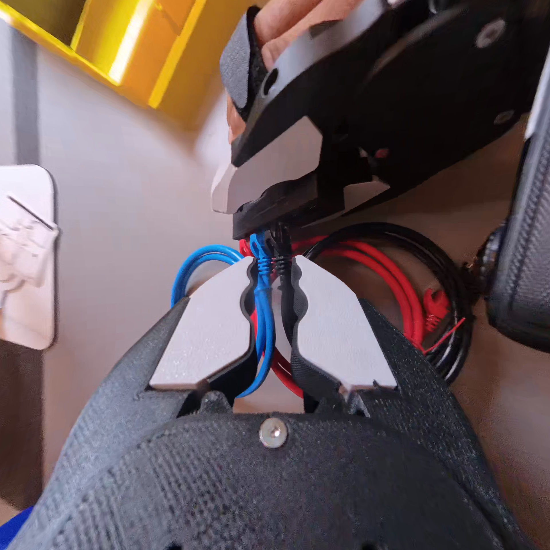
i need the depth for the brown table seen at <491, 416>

161 millimetres

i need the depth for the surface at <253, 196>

131 millimetres

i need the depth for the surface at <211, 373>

66 millimetres

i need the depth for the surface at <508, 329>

54 millimetres

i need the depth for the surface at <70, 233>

270 millimetres

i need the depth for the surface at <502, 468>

160 millimetres

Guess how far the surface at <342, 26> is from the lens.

67 millimetres

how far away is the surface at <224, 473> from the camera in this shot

44 millimetres

